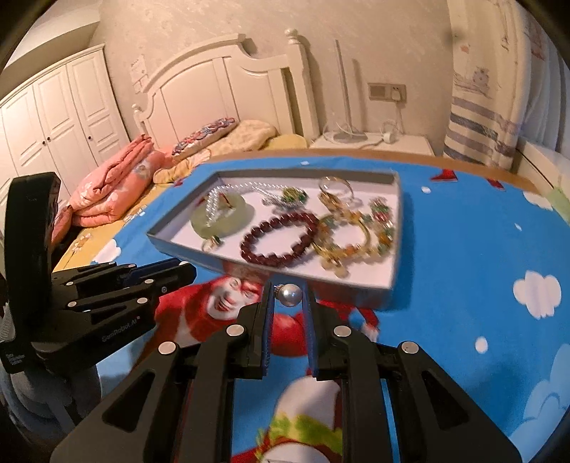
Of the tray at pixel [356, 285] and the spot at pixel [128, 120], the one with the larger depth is the spot at pixel [128, 120].
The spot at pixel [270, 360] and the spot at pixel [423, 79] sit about 43 in from each other.
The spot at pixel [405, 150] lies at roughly 28 in from the camera.
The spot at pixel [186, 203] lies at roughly 12 in from the camera.
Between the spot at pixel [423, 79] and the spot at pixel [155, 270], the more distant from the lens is the spot at pixel [423, 79].
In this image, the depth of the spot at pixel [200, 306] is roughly 8 in.
